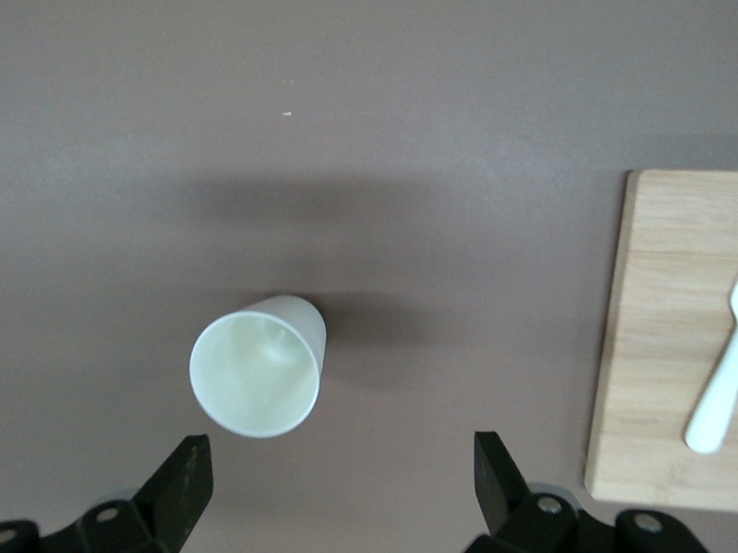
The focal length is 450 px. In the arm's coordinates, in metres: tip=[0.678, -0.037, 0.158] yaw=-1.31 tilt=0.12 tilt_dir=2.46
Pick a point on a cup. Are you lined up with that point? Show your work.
Cup: at (257, 357)
Spot straight below the gripper: (375, 318)
Gap right in the image: about -0.083 m
Gap up in the image: about -0.024 m
Image right, in the arm's axes = (cos(yaw), sin(yaw)) = (cos(-1.31), sin(-1.31)) = (0.258, -0.966)
Image up, in the arm's axes = (-sin(yaw), cos(yaw)) = (0.966, 0.258)
Move = gap right * image right + gap up * image up = -0.083 * (0.258, -0.966) + (-0.024) * (0.966, 0.258) = (-0.045, 0.074) m
New position = tip + move = (0.678, -0.037) + (-0.045, 0.074) = (0.633, 0.037) m
Length of the move = sqrt((-0.045)^2 + 0.074^2) = 0.087 m
Lined up (within 0.02 m)? 0.087 >= 0.02, so no
